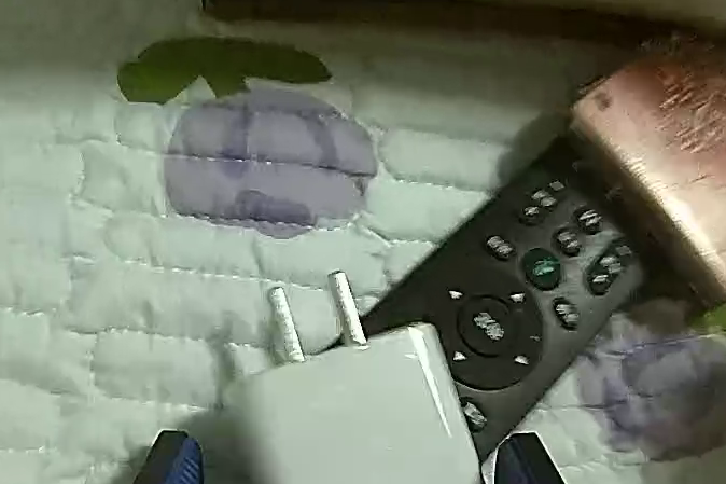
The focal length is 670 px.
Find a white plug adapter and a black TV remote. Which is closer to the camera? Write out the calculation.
White plug adapter: at (355, 443), depth ~ 11.3 cm
Black TV remote: at (534, 273), depth ~ 15.2 cm
Depths: 11.3 < 15.2
Closer to the camera: white plug adapter
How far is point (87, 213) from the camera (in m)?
0.137
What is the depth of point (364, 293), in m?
0.148
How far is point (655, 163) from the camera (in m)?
0.156
